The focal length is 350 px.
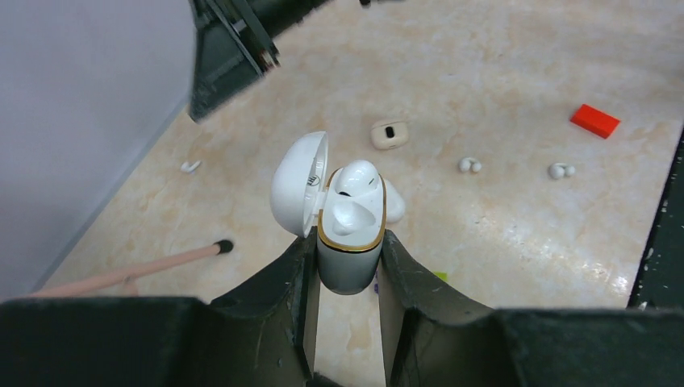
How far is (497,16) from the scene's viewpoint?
56.8cm

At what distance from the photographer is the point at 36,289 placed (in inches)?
21.34

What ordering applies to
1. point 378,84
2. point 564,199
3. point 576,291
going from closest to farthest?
point 576,291, point 564,199, point 378,84

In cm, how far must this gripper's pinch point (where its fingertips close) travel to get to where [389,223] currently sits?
32.2

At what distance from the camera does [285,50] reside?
0.628 m

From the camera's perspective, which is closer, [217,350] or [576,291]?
[217,350]

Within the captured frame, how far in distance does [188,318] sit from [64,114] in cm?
61.5

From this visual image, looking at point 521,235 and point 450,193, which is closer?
point 521,235

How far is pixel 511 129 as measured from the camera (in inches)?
19.12

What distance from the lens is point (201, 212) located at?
0.527 meters

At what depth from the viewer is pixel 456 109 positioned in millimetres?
514

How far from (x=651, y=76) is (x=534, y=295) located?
0.356 meters

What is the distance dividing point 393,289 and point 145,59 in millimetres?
631

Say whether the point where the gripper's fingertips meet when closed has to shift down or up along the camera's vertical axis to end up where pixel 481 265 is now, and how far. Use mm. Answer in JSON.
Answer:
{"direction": "down", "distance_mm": 69}

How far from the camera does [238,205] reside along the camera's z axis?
52.0cm

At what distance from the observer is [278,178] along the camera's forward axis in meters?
0.114

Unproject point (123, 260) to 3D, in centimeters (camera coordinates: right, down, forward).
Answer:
(-33.8, 10.1, 51.9)

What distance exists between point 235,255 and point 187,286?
0.080 metres

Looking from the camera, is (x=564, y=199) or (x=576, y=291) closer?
(x=576, y=291)

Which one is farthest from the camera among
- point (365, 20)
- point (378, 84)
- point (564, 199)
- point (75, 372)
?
point (365, 20)

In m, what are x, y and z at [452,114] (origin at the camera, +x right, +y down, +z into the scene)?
(0.154, -0.116, 0.512)

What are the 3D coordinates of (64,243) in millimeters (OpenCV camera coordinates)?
(-462, 81, 563)

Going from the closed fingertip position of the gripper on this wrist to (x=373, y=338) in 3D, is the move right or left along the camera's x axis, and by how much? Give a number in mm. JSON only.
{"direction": "right", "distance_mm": 31}

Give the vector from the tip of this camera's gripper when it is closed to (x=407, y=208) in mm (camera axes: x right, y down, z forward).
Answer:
(81, 1, 320)

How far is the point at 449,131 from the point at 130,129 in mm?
524

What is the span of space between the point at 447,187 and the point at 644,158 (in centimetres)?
24.7

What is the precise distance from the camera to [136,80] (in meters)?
0.563
